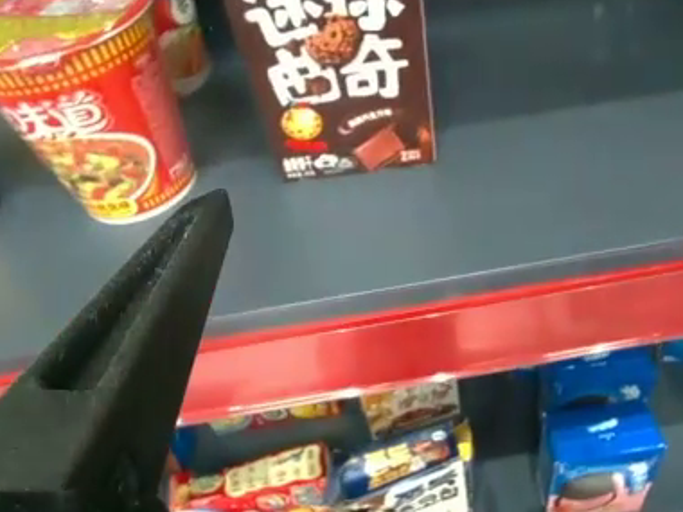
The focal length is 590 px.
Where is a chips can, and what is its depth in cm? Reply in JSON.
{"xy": [56, 51], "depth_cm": 23.3}
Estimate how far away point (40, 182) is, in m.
0.327
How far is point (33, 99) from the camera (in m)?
0.241
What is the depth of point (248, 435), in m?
0.592
